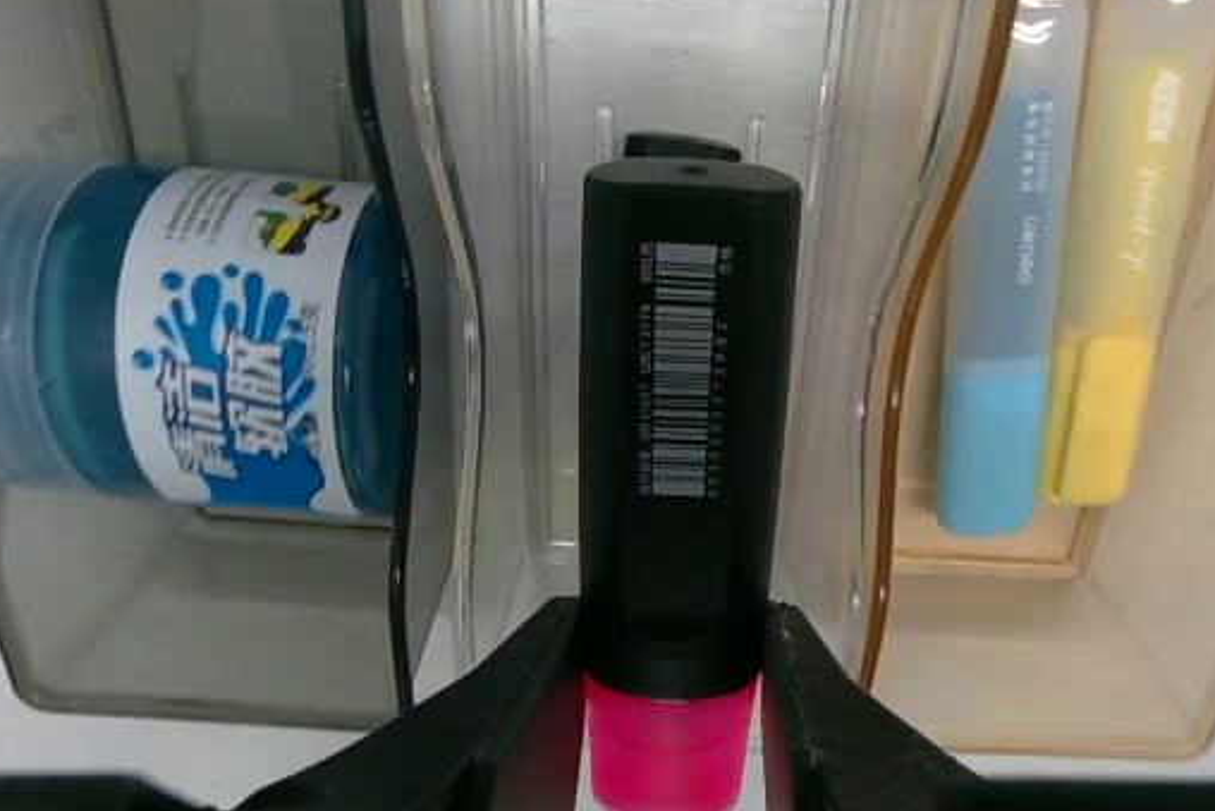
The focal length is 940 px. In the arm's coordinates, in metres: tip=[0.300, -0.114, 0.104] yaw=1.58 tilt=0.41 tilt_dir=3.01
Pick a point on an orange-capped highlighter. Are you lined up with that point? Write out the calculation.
Orange-capped highlighter: at (1165, 3)
Spot straight below the gripper: (675, 622)
Error right in the picture ≈ 0.100 m
Error up in the picture ≈ 0.088 m
Picture right, in the arm's axes = (cos(yaw), sin(yaw)) = (cos(1.58), sin(1.58)) = (-0.009, 1.000)
Picture up, in the arm's axes = (-sin(yaw), cos(yaw)) = (-1.000, -0.009)
Move = error right · picture right + error up · picture up = 0.100 · (-0.009, 1.000) + 0.088 · (-1.000, -0.009) = (-0.089, 0.099) m
New position = tip + move = (0.300, -0.114) + (-0.089, 0.099) = (0.211, -0.015) m
Distance to move = √((-0.089)² + 0.099²) = 0.133 m
Lined up (within 0.02 m)? 0.133 ≥ 0.02, so no
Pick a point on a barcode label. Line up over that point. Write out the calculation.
Barcode label: at (682, 338)
Spot straight below the gripper: (675, 622)
Error right in the picture ≈ 0.002 m
Error up in the picture ≈ 0.048 m
Picture right, in the arm's axes = (cos(yaw), sin(yaw)) = (cos(1.58), sin(1.58)) = (-0.009, 1.000)
Picture up, in the arm's axes = (-sin(yaw), cos(yaw)) = (-1.000, -0.009)
Move = error right · picture right + error up · picture up = 0.002 · (-0.009, 1.000) + 0.048 · (-1.000, -0.009) = (-0.048, 0.002) m
New position = tip + move = (0.300, -0.114) + (-0.048, 0.002) = (0.252, -0.112) m
Distance to move = √((-0.048)² + 0.002²) = 0.048 m
Lined up to begin with (within 0.02 m)? 0.048 ≥ 0.02, so no
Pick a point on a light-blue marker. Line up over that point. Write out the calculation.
Light-blue marker: at (1005, 245)
Spot straight below the gripper: (675, 622)
Error right in the picture ≈ 0.072 m
Error up in the picture ≈ 0.043 m
Picture right, in the arm's axes = (cos(yaw), sin(yaw)) = (cos(1.58), sin(1.58)) = (-0.009, 1.000)
Picture up, in the arm's axes = (-sin(yaw), cos(yaw)) = (-1.000, -0.009)
Move = error right · picture right + error up · picture up = 0.072 · (-0.009, 1.000) + 0.043 · (-1.000, -0.009) = (-0.044, 0.072) m
New position = tip + move = (0.300, -0.114) + (-0.044, 0.072) = (0.256, -0.042) m
Distance to move = √((-0.044)² + 0.072²) = 0.084 m
Lined up to begin with (within 0.02 m)? 0.084 ≥ 0.02, so no
